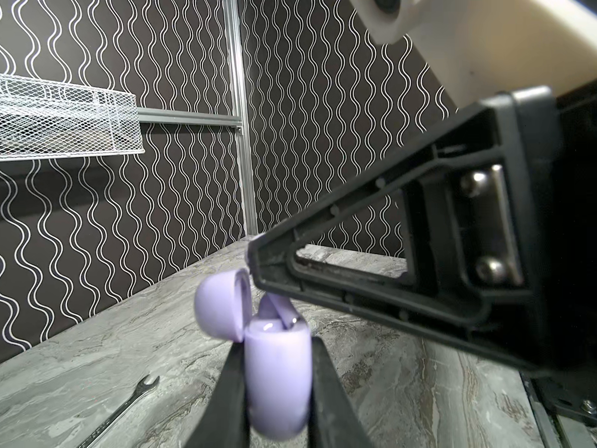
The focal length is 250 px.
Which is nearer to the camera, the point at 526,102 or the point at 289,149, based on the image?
the point at 526,102

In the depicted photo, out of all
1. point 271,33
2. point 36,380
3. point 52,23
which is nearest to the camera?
point 36,380

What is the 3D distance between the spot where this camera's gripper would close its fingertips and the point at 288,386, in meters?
0.029

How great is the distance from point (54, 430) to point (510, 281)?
473 millimetres

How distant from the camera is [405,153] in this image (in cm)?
7.1

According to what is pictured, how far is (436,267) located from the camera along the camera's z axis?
0.274ft

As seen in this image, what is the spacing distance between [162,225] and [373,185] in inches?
28.34

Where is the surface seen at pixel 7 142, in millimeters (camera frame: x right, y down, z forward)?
(-399, -103, 309)

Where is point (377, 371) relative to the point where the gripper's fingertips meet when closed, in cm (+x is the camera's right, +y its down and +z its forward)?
(11.6, 14.6, 27.4)

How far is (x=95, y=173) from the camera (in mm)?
521

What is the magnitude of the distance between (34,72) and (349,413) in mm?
692

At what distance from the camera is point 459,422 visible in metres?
0.306

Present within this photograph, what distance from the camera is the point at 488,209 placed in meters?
0.068

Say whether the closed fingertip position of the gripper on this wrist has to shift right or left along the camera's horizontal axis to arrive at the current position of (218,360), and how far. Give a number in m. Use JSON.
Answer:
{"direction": "left", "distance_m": 0.118}

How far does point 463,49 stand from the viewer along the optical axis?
3.54 inches

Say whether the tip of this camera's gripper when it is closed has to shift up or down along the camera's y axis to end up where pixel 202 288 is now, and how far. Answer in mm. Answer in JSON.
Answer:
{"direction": "up", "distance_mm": 26}

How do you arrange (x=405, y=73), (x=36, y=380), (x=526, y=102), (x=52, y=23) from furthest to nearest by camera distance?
(x=405, y=73), (x=52, y=23), (x=36, y=380), (x=526, y=102)

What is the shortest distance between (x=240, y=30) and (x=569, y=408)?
1.076 m

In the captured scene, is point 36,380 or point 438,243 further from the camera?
point 36,380

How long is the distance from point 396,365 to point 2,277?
0.669 meters

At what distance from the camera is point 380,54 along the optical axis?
2.068ft

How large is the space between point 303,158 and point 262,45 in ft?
1.218

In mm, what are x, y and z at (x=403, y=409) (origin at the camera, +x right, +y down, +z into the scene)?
(123, 205, 320)

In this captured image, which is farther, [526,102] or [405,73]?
[405,73]

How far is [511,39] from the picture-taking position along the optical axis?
0.076 metres

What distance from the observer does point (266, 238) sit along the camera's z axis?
83 mm

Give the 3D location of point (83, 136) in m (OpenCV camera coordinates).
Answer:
(-0.356, -0.135, 0.384)
